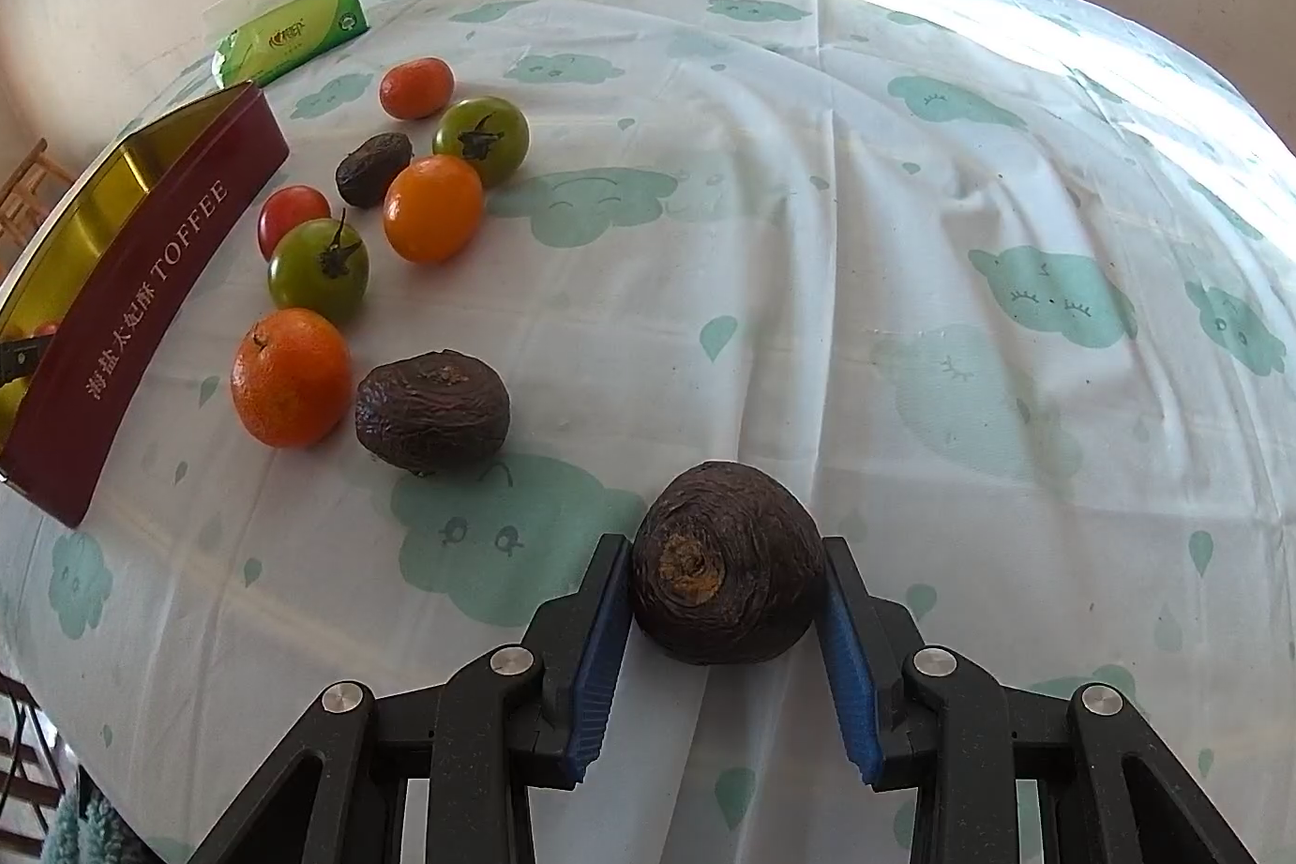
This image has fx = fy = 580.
Would you mind estimating how wide the dark wrinkled fruit near [725, 585] is?
1: 2.2 cm
2: 6.4 cm
3: 3.7 cm
3

Camera distance of the dark wrinkled fruit near [725, 585]?
1: 10.2 cm
2: 5.4 cm
1

How far does the green tomato near [485, 132] lie from the point of view of this shot?
1: 17.7 cm
2: 10.6 cm
3: 6.4 cm
4: 3.8 cm
1

